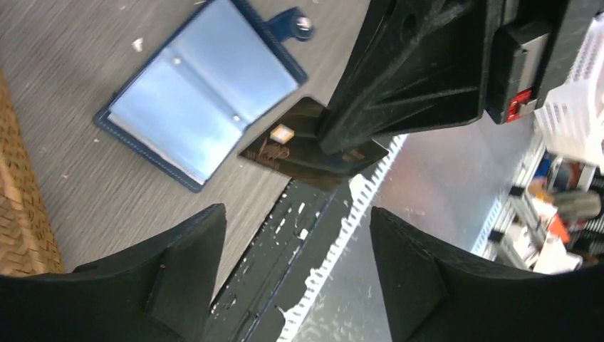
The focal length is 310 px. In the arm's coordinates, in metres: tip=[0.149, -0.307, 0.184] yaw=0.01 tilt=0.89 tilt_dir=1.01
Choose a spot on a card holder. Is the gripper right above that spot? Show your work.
Card holder: pixel (221, 73)
Spot straight below the gripper: (201, 169)
Offset right in the image: about 0.019 m
Offset up in the image: about 0.085 m
Image right, in the arm's axes = (cos(yaw), sin(yaw)) = (cos(0.01), sin(0.01)) = (1.000, 0.010)
Image up, in the arm's axes = (-sin(yaw), cos(yaw)) = (-0.010, 1.000)
Move = offset right * image right + offset up * image up = 0.019 * (1.000, 0.010) + 0.085 * (-0.010, 1.000) = (0.018, 0.085) m
New position = tip + move = (0.149, -0.307) + (0.018, 0.085) = (0.167, -0.222) m
Length of the move = sqrt(0.018^2 + 0.085^2) = 0.087 m
Lined up (within 0.02 m)? 0.087 >= 0.02, so no
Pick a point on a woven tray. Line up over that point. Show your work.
Woven tray: pixel (30, 256)
Spot straight below the gripper: (201, 169)
Offset right in the image: about -0.116 m
Offset up in the image: about -0.037 m
Image right, in the arm's axes = (cos(yaw), sin(yaw)) = (cos(0.01), sin(0.01)) = (1.000, 0.010)
Image up, in the arm's axes = (-sin(yaw), cos(yaw)) = (-0.010, 1.000)
Move = offset right * image right + offset up * image up = -0.116 * (1.000, 0.010) + (-0.037) * (-0.010, 1.000) = (-0.116, -0.038) m
New position = tip + move = (0.149, -0.307) + (-0.116, -0.038) = (0.033, -0.345) m
Length of the move = sqrt((-0.116)^2 + (-0.038)^2) = 0.122 m
Already lined up (within 0.02 m)? 0.122 >= 0.02, so no
